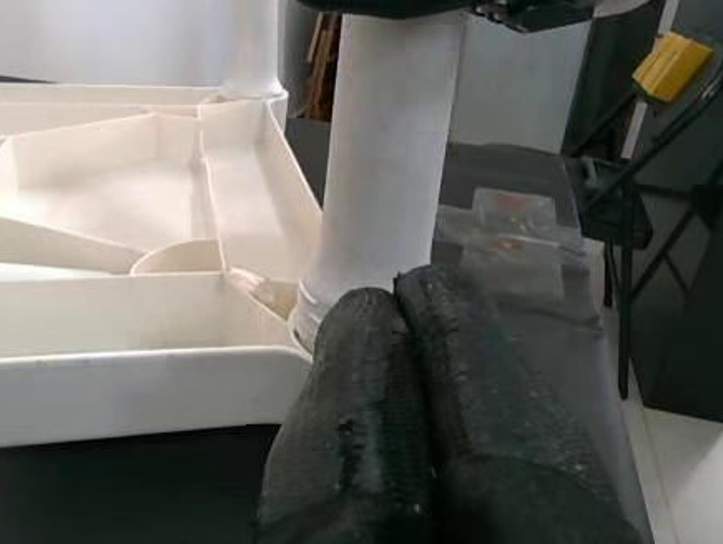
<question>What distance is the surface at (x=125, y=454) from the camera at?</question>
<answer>0.231 metres</answer>
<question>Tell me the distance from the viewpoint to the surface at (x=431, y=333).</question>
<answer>0.077 metres</answer>
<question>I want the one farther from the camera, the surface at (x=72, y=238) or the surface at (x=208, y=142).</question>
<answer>the surface at (x=208, y=142)</answer>
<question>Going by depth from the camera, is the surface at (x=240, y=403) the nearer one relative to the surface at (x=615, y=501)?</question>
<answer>no</answer>
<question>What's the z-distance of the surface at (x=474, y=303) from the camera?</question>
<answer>0.083 metres</answer>
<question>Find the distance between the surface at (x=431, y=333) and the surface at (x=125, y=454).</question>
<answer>0.185 metres</answer>
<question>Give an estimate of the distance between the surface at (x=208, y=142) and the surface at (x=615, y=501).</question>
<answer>0.406 metres</answer>
